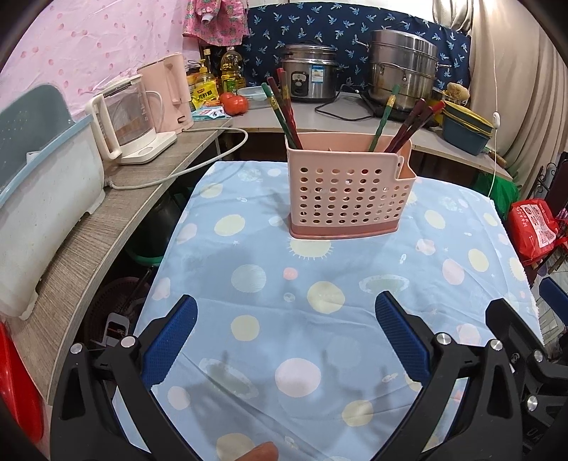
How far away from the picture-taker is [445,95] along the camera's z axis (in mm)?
628

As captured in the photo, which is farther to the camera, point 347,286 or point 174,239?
point 174,239

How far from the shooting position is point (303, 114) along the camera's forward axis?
0.687 m

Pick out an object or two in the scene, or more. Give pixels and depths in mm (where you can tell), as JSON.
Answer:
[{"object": "grey counter", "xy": [92, 241]}, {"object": "white bin", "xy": [39, 213]}, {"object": "tomato", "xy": [234, 103], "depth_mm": 664}, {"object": "glass kettle", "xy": [124, 117]}, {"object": "pink kettle", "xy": [170, 92], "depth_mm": 451}, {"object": "pink perforated utensil holder", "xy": [346, 190], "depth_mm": 276}]

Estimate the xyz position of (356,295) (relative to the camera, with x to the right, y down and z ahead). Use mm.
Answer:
(93, 84, 264)

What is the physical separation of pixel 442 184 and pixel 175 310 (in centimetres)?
59.0

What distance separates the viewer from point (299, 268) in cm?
29.9

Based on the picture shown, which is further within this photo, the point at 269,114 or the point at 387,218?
the point at 269,114

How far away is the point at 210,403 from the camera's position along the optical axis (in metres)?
0.173

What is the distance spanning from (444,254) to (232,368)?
35.8 centimetres

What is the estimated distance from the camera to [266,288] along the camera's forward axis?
27.9 cm

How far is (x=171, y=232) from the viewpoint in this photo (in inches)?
22.07

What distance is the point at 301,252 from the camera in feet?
1.046

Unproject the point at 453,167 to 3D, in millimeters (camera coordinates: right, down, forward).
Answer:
(668, -248, 647)

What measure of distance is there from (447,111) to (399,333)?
0.840 meters

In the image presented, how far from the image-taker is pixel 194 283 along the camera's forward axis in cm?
28.5

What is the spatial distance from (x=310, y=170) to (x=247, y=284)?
168 millimetres

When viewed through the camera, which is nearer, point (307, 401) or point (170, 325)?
point (170, 325)
